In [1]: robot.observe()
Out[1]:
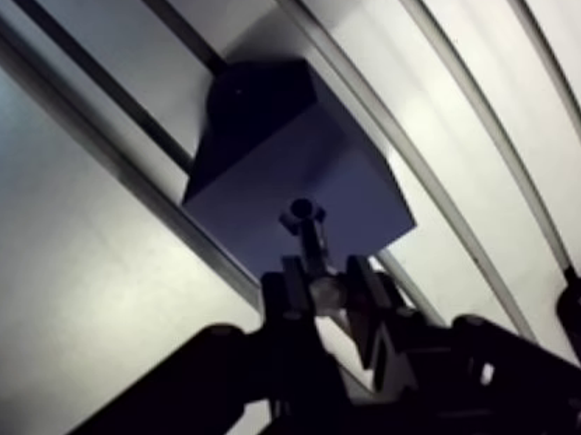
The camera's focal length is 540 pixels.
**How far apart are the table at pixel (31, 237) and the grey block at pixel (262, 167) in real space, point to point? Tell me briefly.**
roughly 16.8 centimetres

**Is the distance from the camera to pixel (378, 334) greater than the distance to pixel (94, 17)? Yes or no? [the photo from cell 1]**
no

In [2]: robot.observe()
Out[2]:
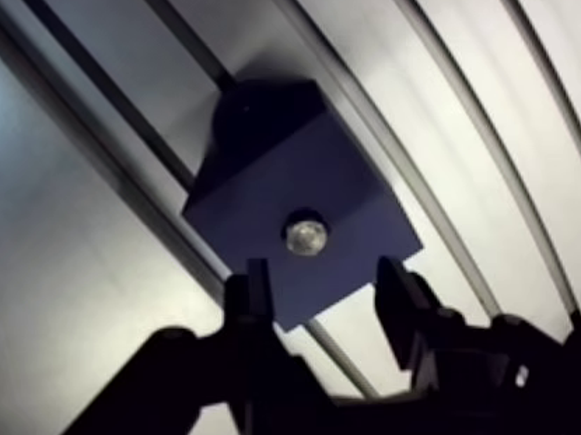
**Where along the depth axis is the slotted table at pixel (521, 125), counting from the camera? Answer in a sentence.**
I'd say 27.7 centimetres.

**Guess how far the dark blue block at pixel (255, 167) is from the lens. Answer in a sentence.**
It's about 21.1 centimetres away.

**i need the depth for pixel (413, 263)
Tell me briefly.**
31.1 centimetres.

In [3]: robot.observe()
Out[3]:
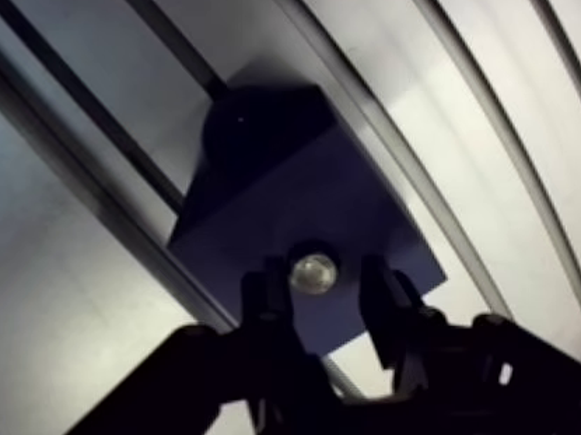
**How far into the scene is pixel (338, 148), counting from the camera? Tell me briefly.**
About 17.3 centimetres from the camera.

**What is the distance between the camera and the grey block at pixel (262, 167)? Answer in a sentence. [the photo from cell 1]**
The depth is 21.9 centimetres.

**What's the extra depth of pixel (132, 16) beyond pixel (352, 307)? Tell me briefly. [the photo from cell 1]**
8.3 centimetres behind.

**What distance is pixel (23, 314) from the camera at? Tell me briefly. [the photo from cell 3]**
Looks like 26.5 centimetres.

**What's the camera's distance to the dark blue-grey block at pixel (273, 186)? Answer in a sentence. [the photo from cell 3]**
Its depth is about 17.7 centimetres.

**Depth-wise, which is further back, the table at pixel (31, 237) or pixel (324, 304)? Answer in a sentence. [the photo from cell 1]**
The table at pixel (31, 237) is more distant.

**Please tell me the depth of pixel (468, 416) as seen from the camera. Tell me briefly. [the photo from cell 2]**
Estimated at 9.2 centimetres.

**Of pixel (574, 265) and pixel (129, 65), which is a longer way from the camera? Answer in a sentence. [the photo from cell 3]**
That would be pixel (574, 265).

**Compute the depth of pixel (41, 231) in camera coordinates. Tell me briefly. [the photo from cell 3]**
24.4 centimetres or so.

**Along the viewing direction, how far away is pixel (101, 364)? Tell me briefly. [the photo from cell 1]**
Maybe 35.8 centimetres.

